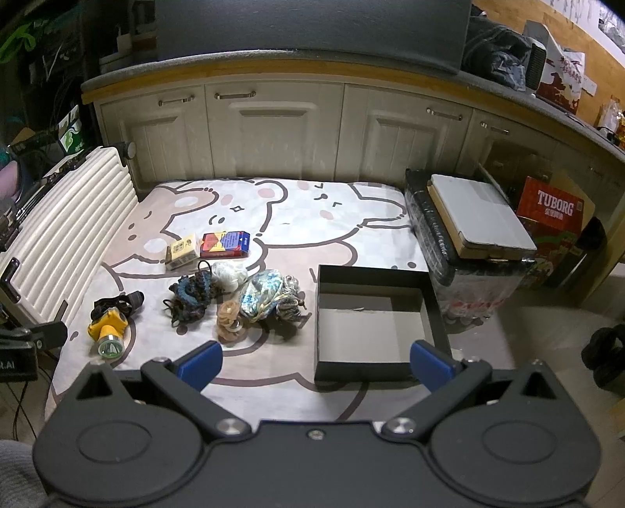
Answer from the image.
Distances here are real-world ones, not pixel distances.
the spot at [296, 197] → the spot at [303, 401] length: 50.0 centimeters.
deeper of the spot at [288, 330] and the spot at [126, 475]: The spot at [288, 330].
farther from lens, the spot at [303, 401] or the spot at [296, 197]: The spot at [296, 197].
